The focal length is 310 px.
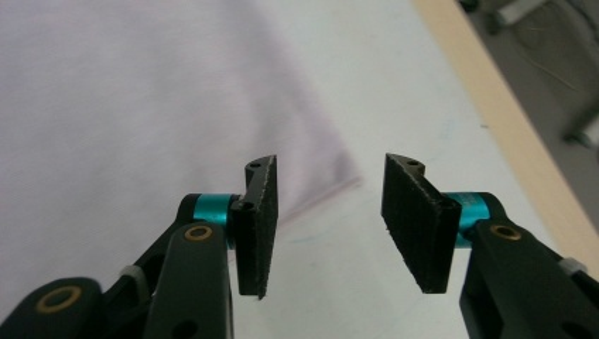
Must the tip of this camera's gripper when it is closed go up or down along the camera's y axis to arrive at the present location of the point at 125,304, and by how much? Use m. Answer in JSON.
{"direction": "down", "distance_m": 0.021}

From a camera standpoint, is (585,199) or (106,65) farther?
(585,199)

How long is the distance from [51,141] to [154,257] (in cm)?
12.9

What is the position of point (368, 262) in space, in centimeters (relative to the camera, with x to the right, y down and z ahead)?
(4.4, 5.9, 19.5)

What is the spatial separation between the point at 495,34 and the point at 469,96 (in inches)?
50.59

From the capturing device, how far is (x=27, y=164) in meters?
0.150

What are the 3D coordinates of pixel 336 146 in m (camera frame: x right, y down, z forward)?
(0.025, -0.015, 0.207)

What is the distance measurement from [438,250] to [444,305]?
6.04 inches

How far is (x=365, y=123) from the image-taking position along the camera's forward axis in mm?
217

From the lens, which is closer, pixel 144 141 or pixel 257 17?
pixel 144 141

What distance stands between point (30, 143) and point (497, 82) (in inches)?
13.44

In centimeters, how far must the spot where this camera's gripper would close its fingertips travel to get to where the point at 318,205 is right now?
8.4

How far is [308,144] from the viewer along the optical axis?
0.200 meters

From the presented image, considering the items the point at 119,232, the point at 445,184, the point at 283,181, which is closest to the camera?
the point at 119,232

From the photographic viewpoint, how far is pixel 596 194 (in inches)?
47.40

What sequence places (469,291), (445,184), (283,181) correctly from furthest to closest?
(445,184), (283,181), (469,291)

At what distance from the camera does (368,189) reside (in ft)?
0.677

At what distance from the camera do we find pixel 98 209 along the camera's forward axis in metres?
0.156

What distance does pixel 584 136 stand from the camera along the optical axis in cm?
116.9

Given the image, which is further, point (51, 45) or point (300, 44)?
point (300, 44)

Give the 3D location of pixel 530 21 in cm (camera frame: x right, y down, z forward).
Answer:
(101.1, -64.4, 133.2)

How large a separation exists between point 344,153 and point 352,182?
21 millimetres

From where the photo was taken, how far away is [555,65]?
131.7cm

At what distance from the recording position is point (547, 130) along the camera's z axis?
3.956 feet

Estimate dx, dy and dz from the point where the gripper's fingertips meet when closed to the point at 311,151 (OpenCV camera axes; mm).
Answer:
(-1, -18, 88)

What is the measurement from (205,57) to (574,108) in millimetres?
1648

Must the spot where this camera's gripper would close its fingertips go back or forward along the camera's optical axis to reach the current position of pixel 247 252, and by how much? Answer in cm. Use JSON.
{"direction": "back", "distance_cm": 3.5}
